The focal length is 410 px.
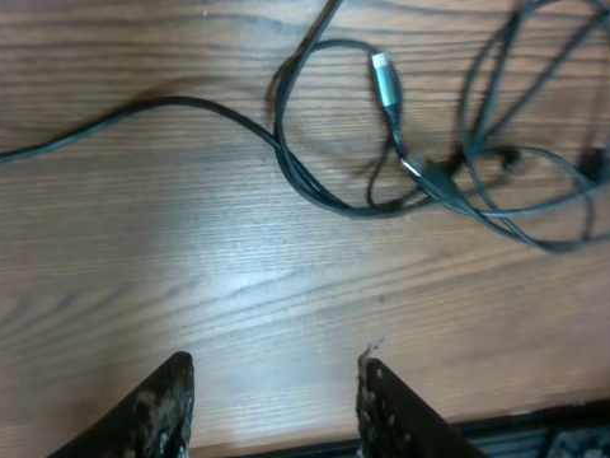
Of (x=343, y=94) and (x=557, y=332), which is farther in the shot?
(x=557, y=332)

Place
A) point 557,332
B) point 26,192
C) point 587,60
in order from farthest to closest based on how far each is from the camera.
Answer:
point 557,332 > point 587,60 > point 26,192

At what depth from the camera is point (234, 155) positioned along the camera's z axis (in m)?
0.240

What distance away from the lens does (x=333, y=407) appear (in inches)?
14.46

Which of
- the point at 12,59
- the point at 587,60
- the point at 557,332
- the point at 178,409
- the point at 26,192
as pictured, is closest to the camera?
the point at 178,409

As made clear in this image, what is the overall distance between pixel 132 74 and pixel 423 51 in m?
0.157

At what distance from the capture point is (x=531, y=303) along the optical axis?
34.7cm

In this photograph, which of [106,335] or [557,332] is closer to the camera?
[106,335]

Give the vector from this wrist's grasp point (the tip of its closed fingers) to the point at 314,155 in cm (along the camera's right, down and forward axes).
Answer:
(1.2, -7.8, 15.4)

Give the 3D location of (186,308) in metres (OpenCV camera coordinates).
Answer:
(-0.084, 0.056, 0.287)

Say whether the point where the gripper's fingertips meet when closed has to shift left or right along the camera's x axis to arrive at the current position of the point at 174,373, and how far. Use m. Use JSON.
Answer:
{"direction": "left", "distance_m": 0.019}

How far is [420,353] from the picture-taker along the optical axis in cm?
35.2

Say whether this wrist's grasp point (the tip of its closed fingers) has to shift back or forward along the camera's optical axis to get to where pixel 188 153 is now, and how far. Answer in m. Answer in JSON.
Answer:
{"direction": "forward", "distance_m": 0.139}

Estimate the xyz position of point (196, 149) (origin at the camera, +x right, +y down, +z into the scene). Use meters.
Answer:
(-0.063, -0.045, 0.234)

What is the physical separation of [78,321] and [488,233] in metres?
0.295

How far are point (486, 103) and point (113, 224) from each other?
0.775ft

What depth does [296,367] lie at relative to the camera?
0.334 meters

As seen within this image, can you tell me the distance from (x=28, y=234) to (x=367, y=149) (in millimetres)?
212

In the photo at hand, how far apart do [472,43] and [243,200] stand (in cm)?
15.8

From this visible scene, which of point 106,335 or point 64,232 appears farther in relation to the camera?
point 106,335

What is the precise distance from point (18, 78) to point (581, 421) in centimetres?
53.7

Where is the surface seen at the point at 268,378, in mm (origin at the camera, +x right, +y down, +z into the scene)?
(-30, 122, 335)

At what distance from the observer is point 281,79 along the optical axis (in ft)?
0.734

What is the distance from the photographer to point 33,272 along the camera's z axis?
0.252m

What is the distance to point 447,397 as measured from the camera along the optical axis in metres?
0.390

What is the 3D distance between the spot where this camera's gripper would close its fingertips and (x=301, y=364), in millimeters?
251

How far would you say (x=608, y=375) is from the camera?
0.417 m
